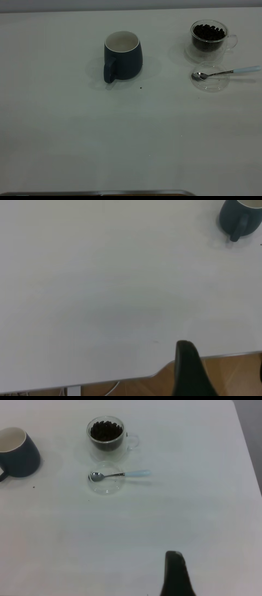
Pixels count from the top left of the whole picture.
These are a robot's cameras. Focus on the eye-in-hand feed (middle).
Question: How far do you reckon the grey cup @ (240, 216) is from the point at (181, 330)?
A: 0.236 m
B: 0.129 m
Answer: A: 0.236 m

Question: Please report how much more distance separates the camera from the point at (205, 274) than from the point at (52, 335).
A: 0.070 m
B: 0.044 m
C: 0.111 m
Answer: A: 0.070 m

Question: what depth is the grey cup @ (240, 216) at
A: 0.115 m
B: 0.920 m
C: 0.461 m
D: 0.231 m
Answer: C: 0.461 m

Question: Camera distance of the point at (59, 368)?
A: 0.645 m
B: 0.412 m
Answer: B: 0.412 m

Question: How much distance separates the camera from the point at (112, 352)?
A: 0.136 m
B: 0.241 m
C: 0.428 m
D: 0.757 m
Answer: C: 0.428 m

